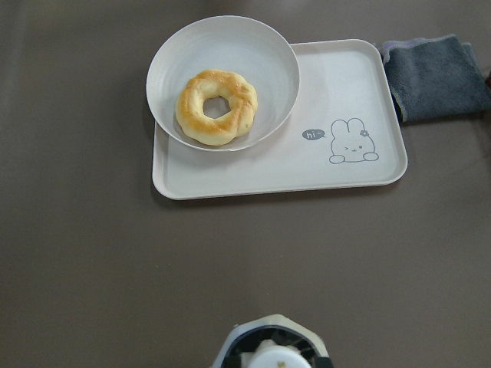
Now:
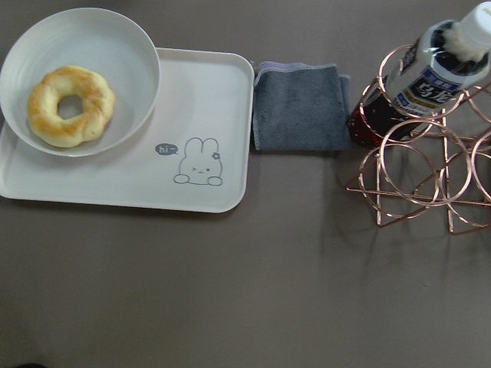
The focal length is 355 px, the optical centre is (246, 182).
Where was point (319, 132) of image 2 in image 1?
[461, 95]
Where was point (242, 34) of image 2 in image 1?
[353, 23]
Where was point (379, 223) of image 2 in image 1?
out of view
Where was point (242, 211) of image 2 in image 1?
[407, 180]
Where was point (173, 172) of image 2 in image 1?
[326, 154]
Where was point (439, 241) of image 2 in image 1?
out of view
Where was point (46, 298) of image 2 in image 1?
[234, 292]
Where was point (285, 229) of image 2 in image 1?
[455, 192]
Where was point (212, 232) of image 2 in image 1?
[383, 205]
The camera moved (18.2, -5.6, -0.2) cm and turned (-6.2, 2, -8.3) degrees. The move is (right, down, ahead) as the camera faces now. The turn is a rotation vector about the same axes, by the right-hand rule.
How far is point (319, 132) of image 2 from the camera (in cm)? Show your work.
Same point in image 1: (461, 95)
Lens distortion: small
Without the rotation = (461, 95) rotated by (6.2, -2, 8.3) degrees = (463, 87)
Parallax in x = 463 - 319 = 144 px
Pixels from centre = 463 - 246 = 217 px
Depth = (focal length · move right - pixels from centre · move ahead) / parallax = (355 · 18.2 - 217 · (-0.2)) / 144 = (6461 - (-43.4)) / 144 = 6504.4 / 144 = 45.2 cm
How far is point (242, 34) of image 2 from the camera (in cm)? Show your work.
Same point in image 1: (353, 23)
Lens distortion: small
Without the rotation = (353, 23) rotated by (6.2, -2, 8.3) degrees = (371, -6)
Parallax in x = 371 - 242 = 129 px
Pixels from centre = 371 - 246 = 125 px
Depth = (focal length · move right - pixels from centre · move ahead) / parallax = (355 · 18.2 - 125 · (-0.2)) / 129 = (6461 - (-25)) / 129 = 6486 / 129 = 50.3 cm
